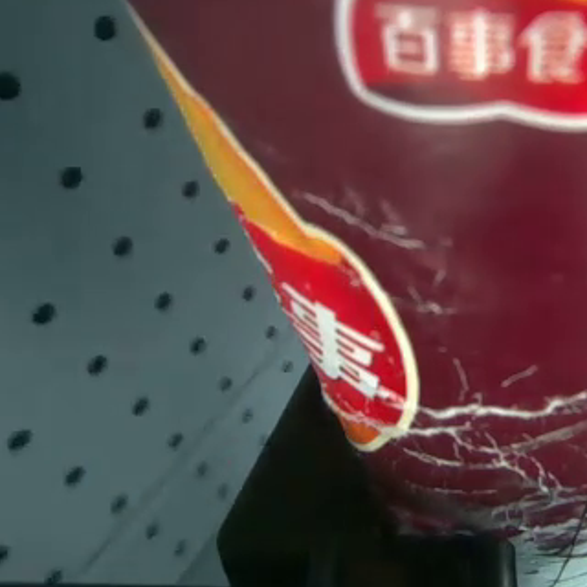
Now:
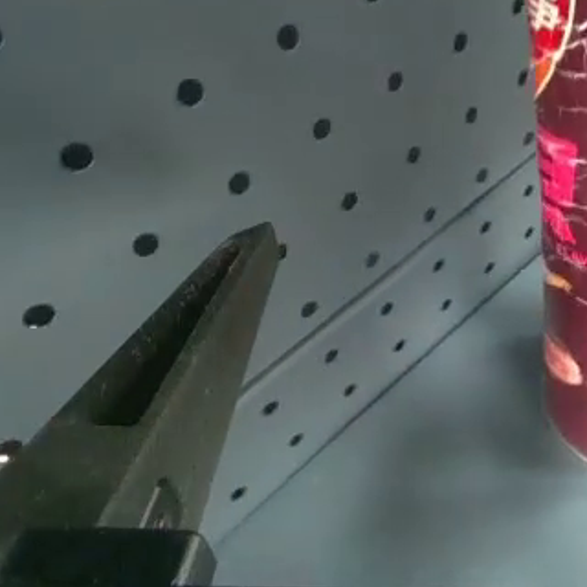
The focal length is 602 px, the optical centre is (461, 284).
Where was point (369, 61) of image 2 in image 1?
[193, 242]
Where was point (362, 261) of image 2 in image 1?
[214, 392]
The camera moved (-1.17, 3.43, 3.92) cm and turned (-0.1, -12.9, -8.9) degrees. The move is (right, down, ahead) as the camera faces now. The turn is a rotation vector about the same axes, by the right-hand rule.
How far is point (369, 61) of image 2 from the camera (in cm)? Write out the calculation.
Match in image 1: (193, 242)
Lens distortion: small
Without the rotation = (193, 242) rotated by (0.1, 12.9, 8.9) degrees = (351, 216)
Disparity in y = 216 − 61 = 155 px
Pixels from centre = 216 − 284 = -68 px
Depth = (focal length × move down − pixels from centre × move ahead) / disparity = (602 × 3.43 − (-68) × 3.92) / 155 = (2064.86 − (-266.56)) / 155 = 2331.42 / 155 = 15.0 cm
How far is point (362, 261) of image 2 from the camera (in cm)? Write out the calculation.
Match in image 1: (214, 392)
Lens distortion: small
Without the rotation = (214, 392) rotated by (0.1, 12.9, 8.9) degrees = (348, 357)
Disparity in y = 357 − 261 = 96 px
Pixels from centre = 357 − 284 = 73 px
Depth = (focal length × move down − pixels from centre × move ahead) / disparity = (602 × 3.43 − 73 × 3.92) / 96 = (2064.86 − 286.16) / 96 = 1778.7 / 96 = 18.5 cm
